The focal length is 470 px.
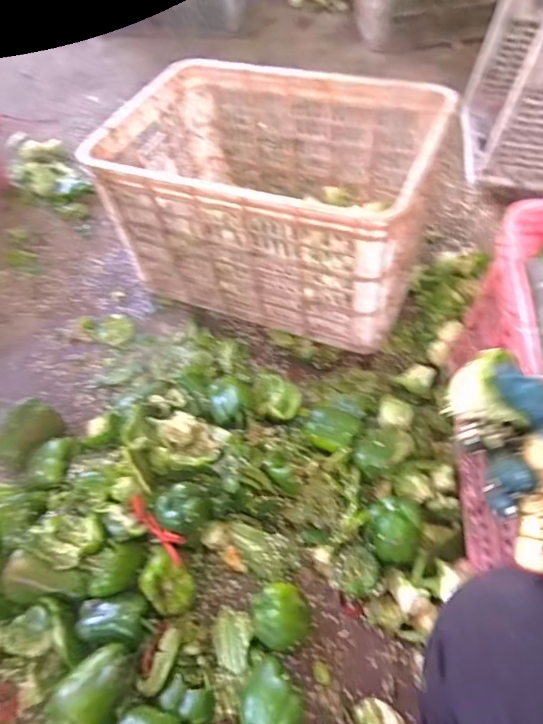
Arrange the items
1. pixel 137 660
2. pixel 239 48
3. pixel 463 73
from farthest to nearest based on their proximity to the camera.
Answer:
pixel 239 48, pixel 463 73, pixel 137 660

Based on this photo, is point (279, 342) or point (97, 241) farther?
point (97, 241)

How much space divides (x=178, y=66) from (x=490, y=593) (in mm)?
955

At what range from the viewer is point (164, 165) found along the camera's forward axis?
92.1cm

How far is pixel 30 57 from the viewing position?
145.8 cm

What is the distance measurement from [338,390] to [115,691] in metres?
0.510

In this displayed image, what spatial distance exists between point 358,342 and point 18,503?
1.885 feet

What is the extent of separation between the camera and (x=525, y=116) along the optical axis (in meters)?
0.930

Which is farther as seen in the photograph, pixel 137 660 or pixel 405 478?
pixel 405 478

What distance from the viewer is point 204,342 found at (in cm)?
87.3

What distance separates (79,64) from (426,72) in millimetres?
1071

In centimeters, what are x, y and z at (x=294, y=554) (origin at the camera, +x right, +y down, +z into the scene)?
(3.3, 26.9, 66.0)

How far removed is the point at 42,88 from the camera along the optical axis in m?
1.390

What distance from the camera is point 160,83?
869mm

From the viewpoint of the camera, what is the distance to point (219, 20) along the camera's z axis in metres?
1.511

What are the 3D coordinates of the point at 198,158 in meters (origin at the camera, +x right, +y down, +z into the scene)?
(-0.158, -0.439, 1.020)

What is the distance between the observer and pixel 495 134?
0.983 m

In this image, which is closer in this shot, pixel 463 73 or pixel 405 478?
pixel 405 478

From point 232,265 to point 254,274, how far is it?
42mm

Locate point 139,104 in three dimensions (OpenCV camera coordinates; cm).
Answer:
(-23.4, -45.6, 83.5)

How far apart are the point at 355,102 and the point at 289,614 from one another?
810mm

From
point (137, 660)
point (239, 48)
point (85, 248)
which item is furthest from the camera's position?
point (239, 48)

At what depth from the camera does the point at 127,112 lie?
0.821 m
